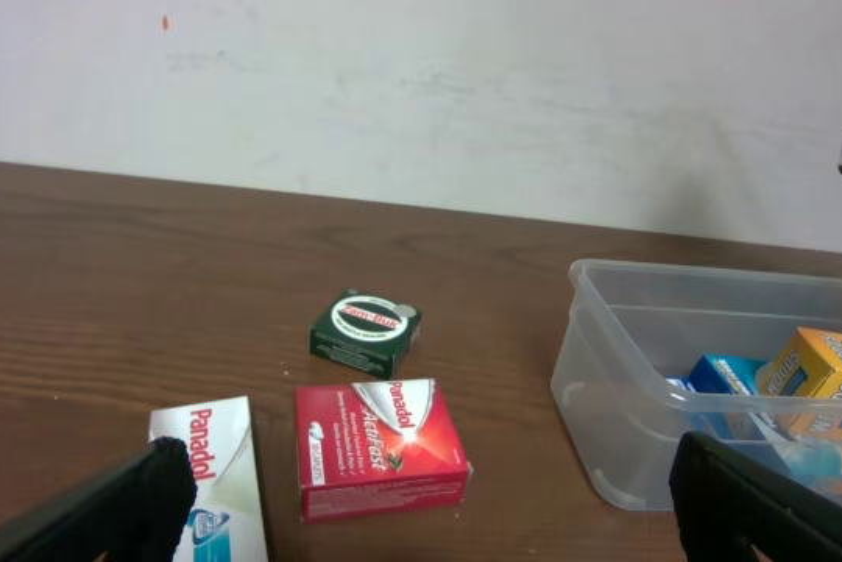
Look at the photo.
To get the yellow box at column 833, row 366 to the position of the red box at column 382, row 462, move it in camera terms 0.266m left, 0.043m down and 0.038m back.
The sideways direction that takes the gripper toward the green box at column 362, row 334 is left.
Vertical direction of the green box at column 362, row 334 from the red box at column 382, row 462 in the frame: up
